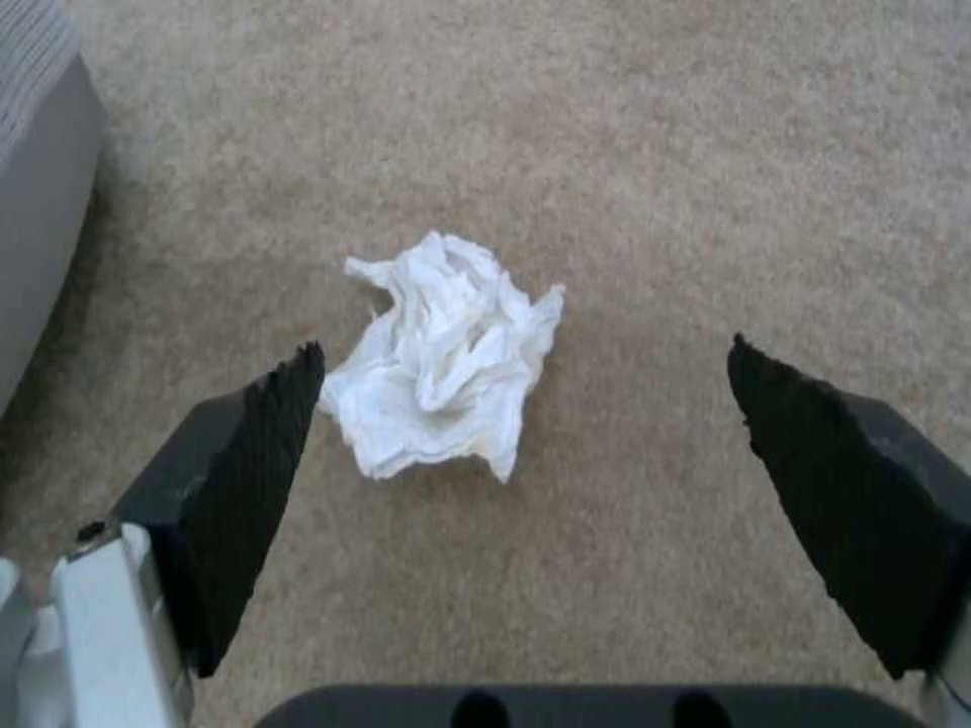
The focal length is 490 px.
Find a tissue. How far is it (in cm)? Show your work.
Location: (445, 355)
Edge pixels: (421, 463), (463, 240)
Span in the image = √((463 − 421)² + (463 − 240)²) = 227 px
Actual span ≈ 9.0 cm
Distance = focal length × actual span ÷ span in the image = 490 × 9.0 ÷ 227 = 19.4 cm
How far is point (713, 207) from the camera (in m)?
0.255
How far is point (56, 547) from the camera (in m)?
0.202
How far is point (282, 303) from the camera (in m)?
0.250
